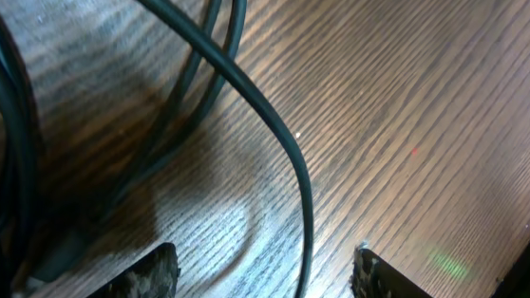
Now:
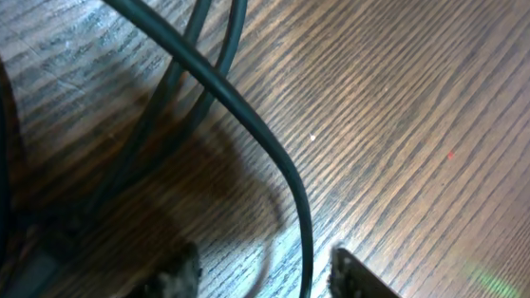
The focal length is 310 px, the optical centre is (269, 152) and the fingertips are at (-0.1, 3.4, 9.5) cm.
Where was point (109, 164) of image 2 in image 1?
[119, 157]
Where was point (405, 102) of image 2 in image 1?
[377, 105]
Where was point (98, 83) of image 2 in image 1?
[110, 84]
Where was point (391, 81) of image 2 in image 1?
[366, 85]
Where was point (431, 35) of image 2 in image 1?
[400, 46]
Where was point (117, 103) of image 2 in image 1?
[127, 104]
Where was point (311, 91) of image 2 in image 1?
[297, 93]
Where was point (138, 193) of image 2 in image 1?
[145, 183]
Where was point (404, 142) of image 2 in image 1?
[375, 140]
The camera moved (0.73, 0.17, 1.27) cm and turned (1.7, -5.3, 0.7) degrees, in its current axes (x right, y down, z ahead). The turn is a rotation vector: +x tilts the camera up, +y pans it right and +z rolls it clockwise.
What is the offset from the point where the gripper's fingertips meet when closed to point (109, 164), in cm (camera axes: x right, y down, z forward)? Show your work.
In image 1: (119, 157)
Lens distortion: small
Corrected for the turn = (119, 157) rotated by (-1.7, 5.3, -0.7) degrees = (153, 167)
Disparity in x = 153 - 109 = 44 px
Pixels from centre = 153 - 269 = -116 px
Depth = (focal length * move right - pixels from centre * move ahead) / disparity = (310 * 0.73 - (-116) * 1.27) / 44 = (226.3 - (-147.32)) / 44 = 373.62 / 44 = 8.5 cm
Right of the camera = (x - centre x) * depth / focal length = (109 - 269) * 8.5 / 310 = -4.4 cm
Down from the camera = (y - centre y) * depth / focal length = (164 - 152) * 8.5 / 310 = 0.3 cm
Offset = (right, down, depth) - fingertips = (-4.4, 0.3, 8.5) - (-0.1, 3.4, 9.5) = (-4.3, -3.1, -1.0) cm
Between the fingers? no
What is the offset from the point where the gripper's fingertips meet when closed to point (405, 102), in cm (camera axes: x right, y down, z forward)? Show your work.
In image 1: (377, 105)
Lens distortion: small
Corrected for the turn = (377, 105) rotated by (-1.7, 5.3, -0.7) degrees = (409, 111)
Disparity in y = 111 - 102 = 9 px, too small to triangulate
Estimated depth: about 12.3 cm
Right of the camera = (x - centre x) * depth / focal length = (405 - 269) * 12.3 / 310 = 5.4 cm
Down from the camera = (y - centre y) * depth / focal length = (102 - 152) * 12.3 / 310 = -2.0 cm
Offset = (right, down, depth) - fingertips = (5.4, -2.0, 12.3) - (-0.1, 3.4, 9.5) = (5.5, -5.4, 2.8) cm
Between the fingers? no
